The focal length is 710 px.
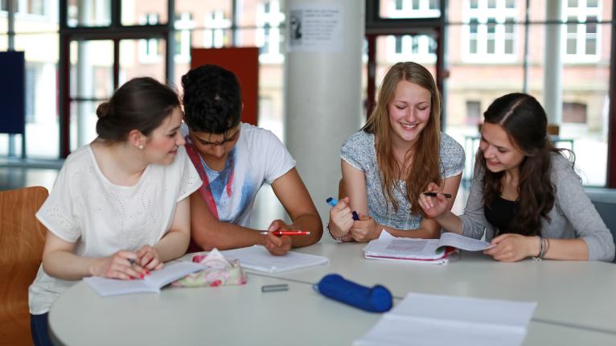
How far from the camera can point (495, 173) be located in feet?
8.66

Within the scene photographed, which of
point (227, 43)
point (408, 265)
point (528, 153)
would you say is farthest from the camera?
point (227, 43)

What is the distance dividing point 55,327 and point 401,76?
5.68 ft

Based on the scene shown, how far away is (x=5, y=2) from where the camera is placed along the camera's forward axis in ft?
43.9

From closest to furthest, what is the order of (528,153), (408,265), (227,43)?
(408,265)
(528,153)
(227,43)

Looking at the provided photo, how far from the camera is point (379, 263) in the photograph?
212 centimetres

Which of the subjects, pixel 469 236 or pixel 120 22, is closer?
pixel 469 236

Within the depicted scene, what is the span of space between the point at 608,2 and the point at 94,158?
920 centimetres

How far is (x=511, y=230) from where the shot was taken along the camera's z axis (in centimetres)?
257

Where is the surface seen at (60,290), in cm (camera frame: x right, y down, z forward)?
(-74, 35, 212)

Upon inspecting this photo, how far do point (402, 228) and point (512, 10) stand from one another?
26.4 ft

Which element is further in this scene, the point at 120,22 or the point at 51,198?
the point at 120,22

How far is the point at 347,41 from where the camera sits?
5.28 metres

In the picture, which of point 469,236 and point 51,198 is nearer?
point 51,198

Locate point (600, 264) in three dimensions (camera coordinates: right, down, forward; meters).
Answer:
(0.89, 0.28, 2.17)

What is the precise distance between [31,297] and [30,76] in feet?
40.1

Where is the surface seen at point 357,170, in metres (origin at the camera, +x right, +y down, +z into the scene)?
(0.20, -0.01, 2.85)

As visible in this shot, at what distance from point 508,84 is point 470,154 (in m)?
1.16

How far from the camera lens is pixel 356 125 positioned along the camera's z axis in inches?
218

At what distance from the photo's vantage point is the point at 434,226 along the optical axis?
270 centimetres

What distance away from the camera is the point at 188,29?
11867mm

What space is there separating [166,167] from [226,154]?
37 centimetres

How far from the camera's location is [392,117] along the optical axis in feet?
9.20
